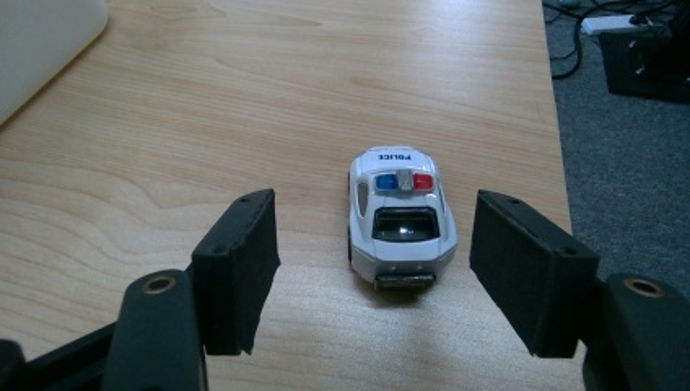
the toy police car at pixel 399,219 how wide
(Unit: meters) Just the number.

0.039

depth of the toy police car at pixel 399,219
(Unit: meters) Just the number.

0.130

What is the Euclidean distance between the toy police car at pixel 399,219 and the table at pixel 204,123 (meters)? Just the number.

0.131

